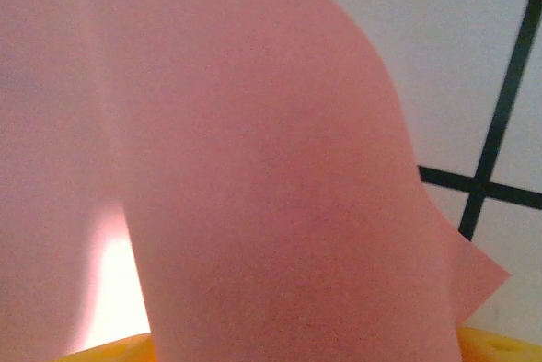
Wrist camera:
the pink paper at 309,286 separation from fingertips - 2.2cm.
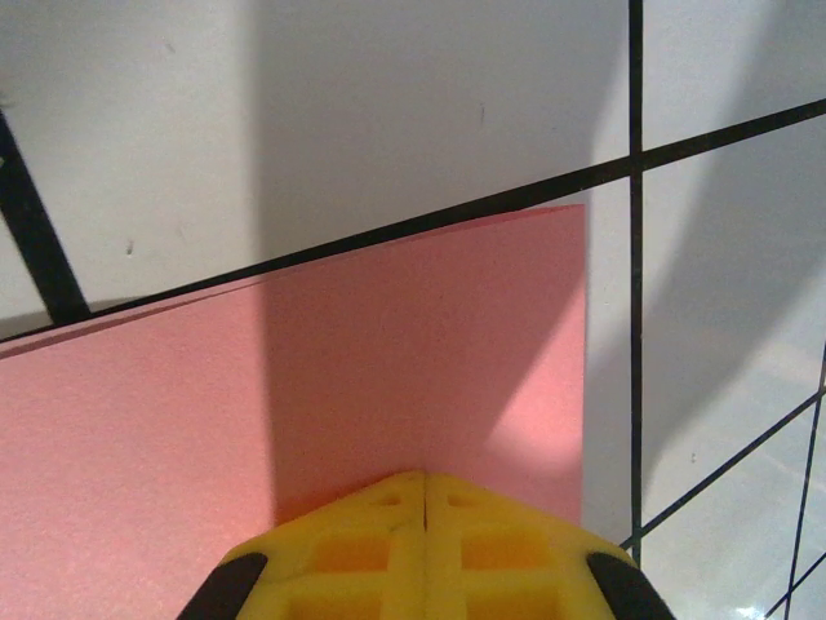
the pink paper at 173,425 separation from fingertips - 4.6cm.
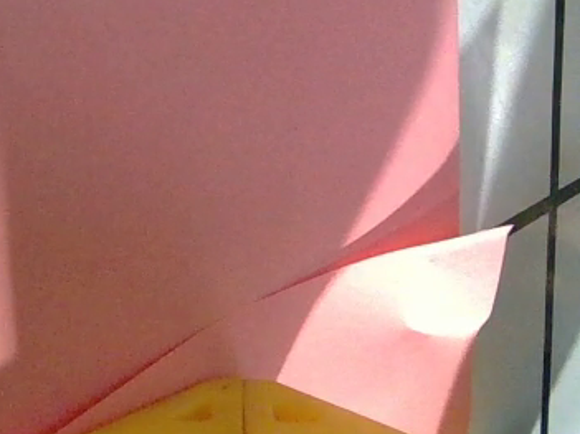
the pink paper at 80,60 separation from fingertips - 5.5cm.
